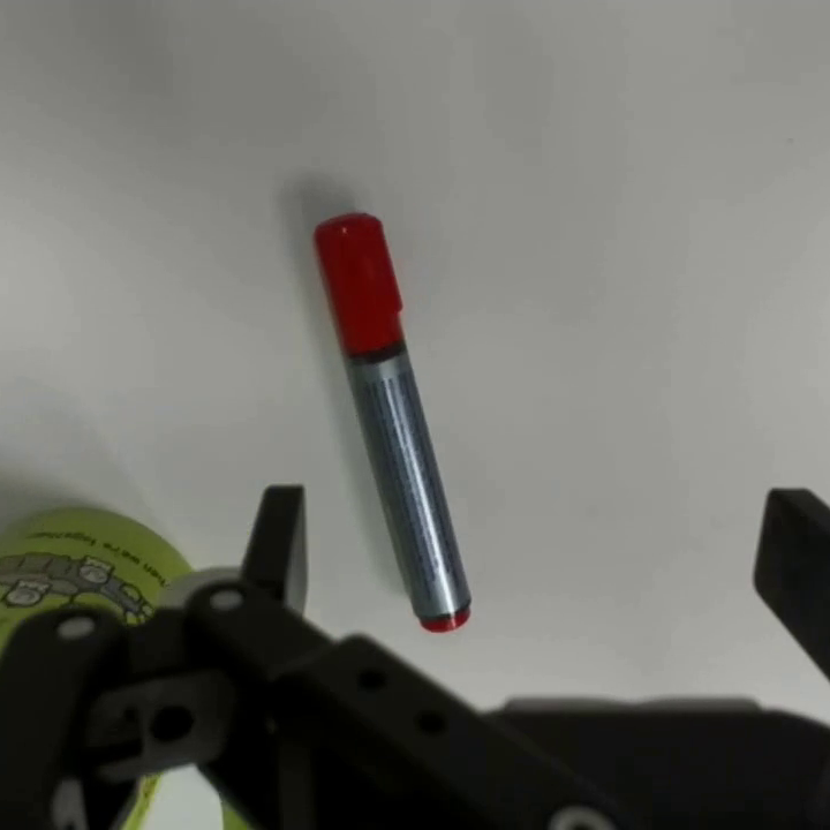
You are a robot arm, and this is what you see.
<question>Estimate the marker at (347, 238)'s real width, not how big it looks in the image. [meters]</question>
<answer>0.018 meters</answer>
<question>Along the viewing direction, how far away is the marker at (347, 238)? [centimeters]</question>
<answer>22.2 centimeters</answer>
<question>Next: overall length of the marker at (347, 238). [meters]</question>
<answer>0.127 meters</answer>
